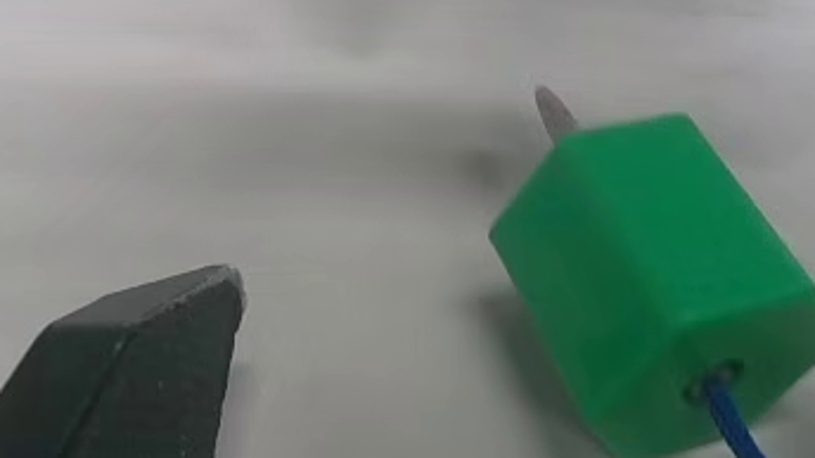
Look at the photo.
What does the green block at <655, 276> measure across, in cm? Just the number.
2.8
